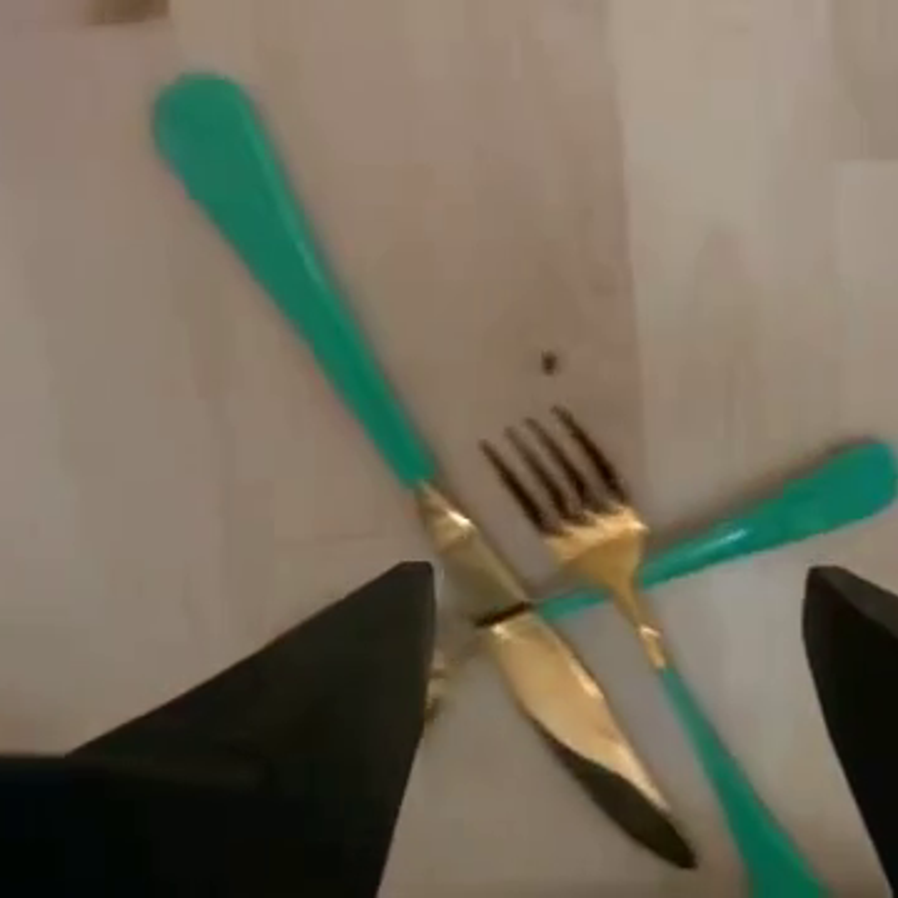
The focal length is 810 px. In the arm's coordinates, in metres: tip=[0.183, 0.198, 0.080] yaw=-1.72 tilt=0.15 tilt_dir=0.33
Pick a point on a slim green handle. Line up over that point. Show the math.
Slim green handle: at (774, 861)
Spot straight below the gripper: (616, 450)
Gap right in the image ≈ 0.045 m
Gap up in the image ≈ -0.111 m
Image right, in the arm's axes = (cos(yaw), sin(yaw)) = (cos(-1.72), sin(-1.72)) = (-0.149, -0.989)
Image up, in the arm's axes = (-sin(yaw), cos(yaw)) = (0.989, -0.149)
Move = gap right × image right + gap up × image up = 0.045 × (-0.149, -0.989) + (-0.111) × (0.989, -0.149) = (-0.116, -0.028) m
New position = tip + move = (0.183, 0.198) + (-0.116, -0.028) = (0.067, 0.170) m
Distance to move = √((-0.116)² + (-0.028)²) = 0.119 m
Already lined up (within 0.02 m)? 0.119 ≥ 0.02, so no
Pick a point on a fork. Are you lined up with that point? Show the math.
Fork: at (589, 525)
Spot straight below the gripper: (616, 450)
Gap right in the image ≈ -0.005 m
Gap up in the image ≈ -0.018 m
Image right, in the arm's axes = (cos(yaw), sin(yaw)) = (cos(-1.72), sin(-1.72)) = (-0.149, -0.989)
Image up, in the arm's axes = (-sin(yaw), cos(yaw)) = (0.989, -0.149)
Move = gap right × image right + gap up × image up = -0.005 × (-0.149, -0.989) + (-0.018) × (0.989, -0.149) = (-0.017, 0.008) m
New position = tip + move = (0.183, 0.198) + (-0.017, 0.008) = (0.166, 0.206) m
Distance to move = √((-0.017)² + 0.008²) = 0.019 m
Lined up (within 0.02 m)? 0.019 < 0.02, so yes
